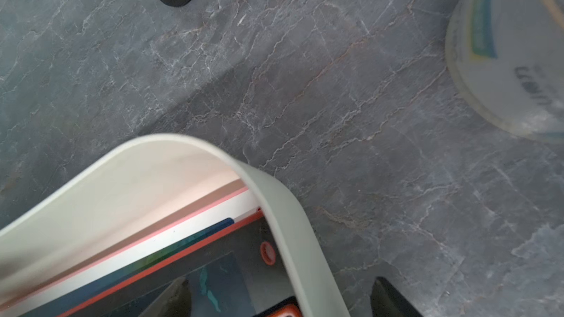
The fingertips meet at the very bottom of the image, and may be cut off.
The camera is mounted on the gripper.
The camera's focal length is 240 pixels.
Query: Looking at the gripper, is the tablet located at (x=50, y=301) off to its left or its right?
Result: Left.
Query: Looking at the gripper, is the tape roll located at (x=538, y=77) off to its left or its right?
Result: Right.
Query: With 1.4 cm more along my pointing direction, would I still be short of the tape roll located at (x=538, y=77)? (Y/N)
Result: Y.
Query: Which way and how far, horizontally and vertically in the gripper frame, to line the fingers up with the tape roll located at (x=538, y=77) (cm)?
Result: Right by 9.2 cm; up by 7.5 cm.
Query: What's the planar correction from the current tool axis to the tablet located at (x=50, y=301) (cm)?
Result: Left by 16.6 cm; down by 7.1 cm.
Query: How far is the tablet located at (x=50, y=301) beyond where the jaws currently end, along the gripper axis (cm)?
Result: 4.6 cm.
